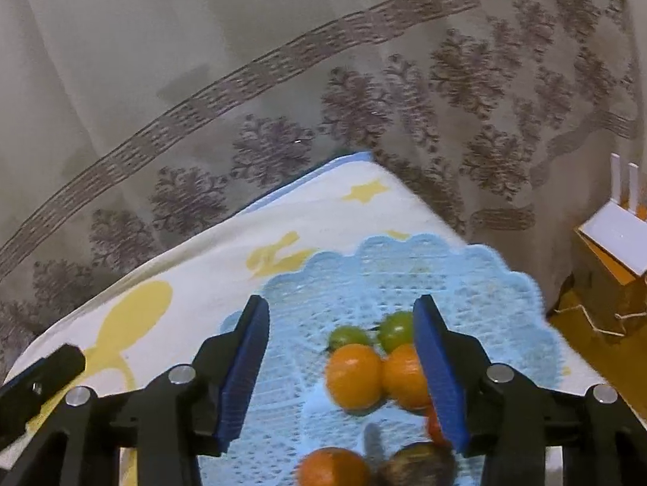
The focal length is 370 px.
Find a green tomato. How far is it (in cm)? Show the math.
Position in the image: (346, 334)
Edges: (328, 340), (366, 333)
Size in the image = √((366 − 328)² + (340 − 333)²) = 39 px
True size ≈ 2.5 cm
Depth = focal length × true size ÷ size in the image = 370 × 2.5 ÷ 39 = 23.7 cm
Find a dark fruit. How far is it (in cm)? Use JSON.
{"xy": [419, 474], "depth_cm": 13.4}
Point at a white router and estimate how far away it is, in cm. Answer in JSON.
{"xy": [633, 240], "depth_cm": 64.4}
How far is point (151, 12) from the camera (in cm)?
42.0
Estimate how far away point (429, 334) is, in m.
0.095
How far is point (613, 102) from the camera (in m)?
0.631
